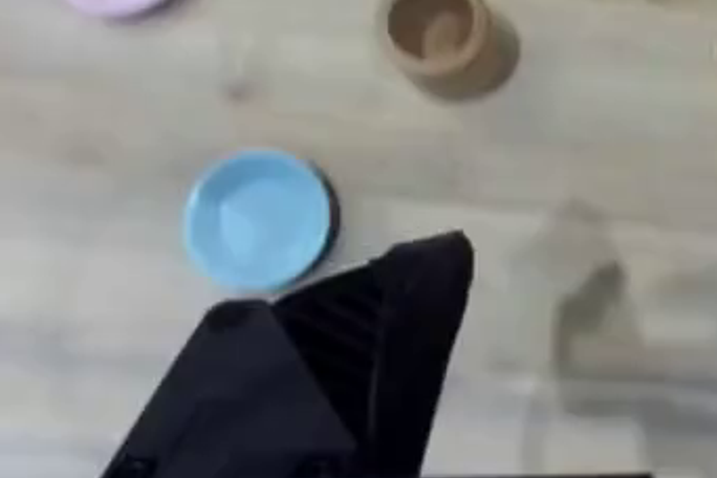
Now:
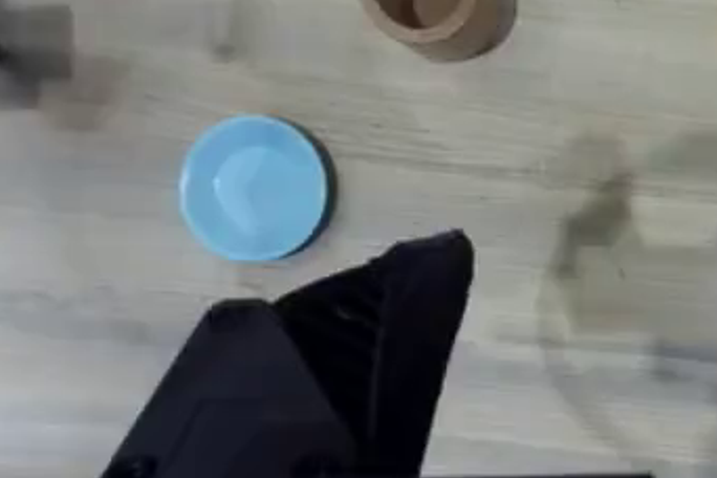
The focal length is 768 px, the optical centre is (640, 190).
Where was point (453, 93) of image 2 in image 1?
[458, 131]
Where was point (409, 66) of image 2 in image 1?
[419, 104]
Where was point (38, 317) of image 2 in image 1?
[28, 352]
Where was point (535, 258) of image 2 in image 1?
[535, 288]
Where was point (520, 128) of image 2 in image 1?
[522, 164]
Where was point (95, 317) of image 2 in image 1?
[86, 352]
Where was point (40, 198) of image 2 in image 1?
[45, 231]
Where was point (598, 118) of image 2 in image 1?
[597, 154]
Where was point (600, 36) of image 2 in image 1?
[599, 79]
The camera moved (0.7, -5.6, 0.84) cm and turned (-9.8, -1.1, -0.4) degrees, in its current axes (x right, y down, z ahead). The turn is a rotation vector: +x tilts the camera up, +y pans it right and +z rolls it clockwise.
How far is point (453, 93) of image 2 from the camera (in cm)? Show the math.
In image 1: (458, 131)
Lens distortion: small
Corrected for the turn = (458, 131) rotated by (9.8, 1.1, 0.4) degrees = (469, -5)
Disparity in y = -5 - 93 = -98 px
Pixels from centre = -5 - 190 = -195 px
Depth = (focal length * move down - pixels from centre * move ahead) / disparity = (768 * (-5.6) - (-195) * 0.84) / (-98) = (-4300.8 - (-163.8)) / (-98) = -4137 / (-98) = 42.2 cm
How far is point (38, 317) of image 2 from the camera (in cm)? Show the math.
In image 1: (28, 352)
Lens distortion: small
Corrected for the turn = (28, 352) rotated by (9.8, 1.1, 0.4) degrees = (63, 213)
Disparity in y = 213 - 317 = -104 px
Pixels from centre = 213 - 190 = 23 px
Depth = (focal length * move down - pixels from centre * move ahead) / disparity = (768 * (-5.6) - 23 * 0.84) / (-104) = (-4300.8 - 19.32) / (-104) = -4320.12 / (-104) = 41.5 cm
